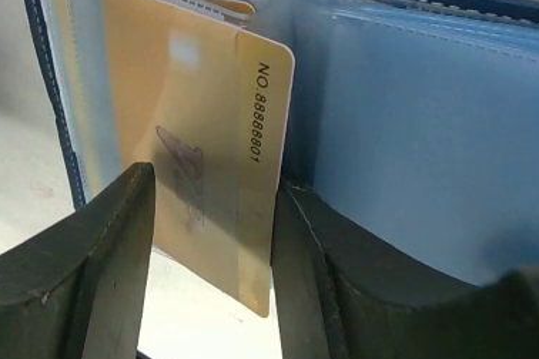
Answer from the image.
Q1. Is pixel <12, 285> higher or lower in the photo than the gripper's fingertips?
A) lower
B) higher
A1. A)

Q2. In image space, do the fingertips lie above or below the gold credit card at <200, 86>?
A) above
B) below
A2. B)

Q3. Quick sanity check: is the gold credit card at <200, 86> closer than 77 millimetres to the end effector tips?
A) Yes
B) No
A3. A)

